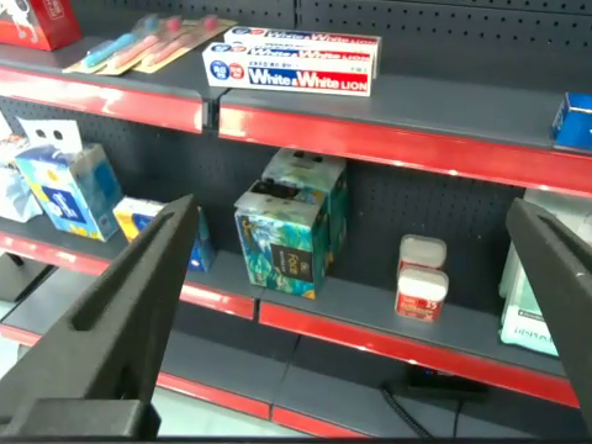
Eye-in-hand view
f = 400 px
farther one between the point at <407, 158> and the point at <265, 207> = point at <265, 207>
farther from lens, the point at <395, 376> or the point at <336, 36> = point at <395, 376>
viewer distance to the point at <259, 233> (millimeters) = 657
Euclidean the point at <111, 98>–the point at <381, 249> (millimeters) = 541
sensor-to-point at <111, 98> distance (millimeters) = 533
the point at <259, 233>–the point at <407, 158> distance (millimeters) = 299
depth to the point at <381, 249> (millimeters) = 817
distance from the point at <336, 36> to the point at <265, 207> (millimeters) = 266
